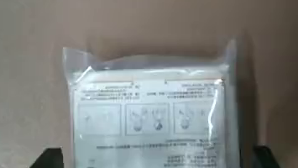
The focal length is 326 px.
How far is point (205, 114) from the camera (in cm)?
14.1
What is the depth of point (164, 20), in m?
0.160
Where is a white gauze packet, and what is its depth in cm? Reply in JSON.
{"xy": [151, 161], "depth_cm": 13.9}
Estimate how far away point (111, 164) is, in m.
0.140
